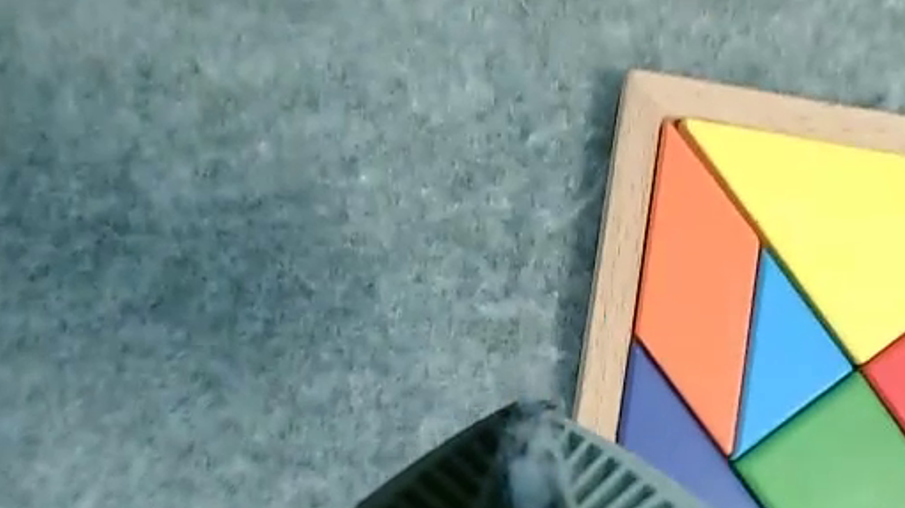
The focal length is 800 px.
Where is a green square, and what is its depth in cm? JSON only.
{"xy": [838, 477], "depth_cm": 18.0}
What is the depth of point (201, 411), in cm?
18.1
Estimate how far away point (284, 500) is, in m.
0.182
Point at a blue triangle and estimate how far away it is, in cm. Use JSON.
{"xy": [796, 360], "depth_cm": 18.1}
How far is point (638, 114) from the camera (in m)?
0.182
